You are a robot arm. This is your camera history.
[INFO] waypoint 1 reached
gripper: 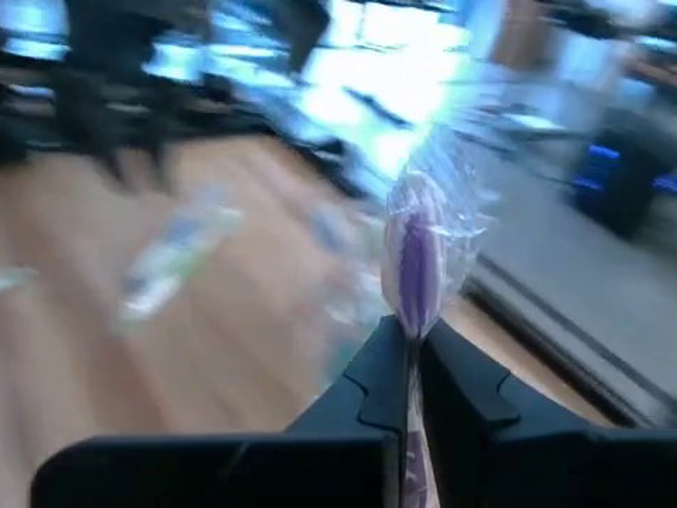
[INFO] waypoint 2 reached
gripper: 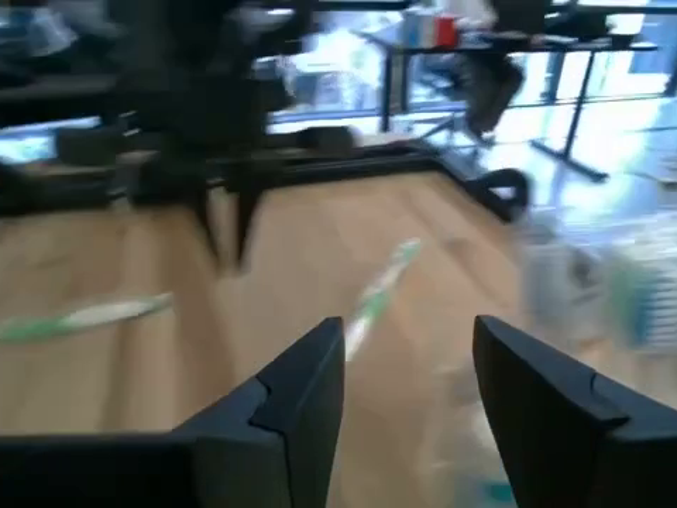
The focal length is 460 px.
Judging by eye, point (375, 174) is 0.64 metres from the camera.
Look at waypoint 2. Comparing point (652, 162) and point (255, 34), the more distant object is point (652, 162).
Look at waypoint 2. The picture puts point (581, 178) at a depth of 2.68 metres.
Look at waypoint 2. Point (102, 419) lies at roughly 0.30 metres from the camera.
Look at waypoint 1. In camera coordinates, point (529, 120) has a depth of 3.25 metres.
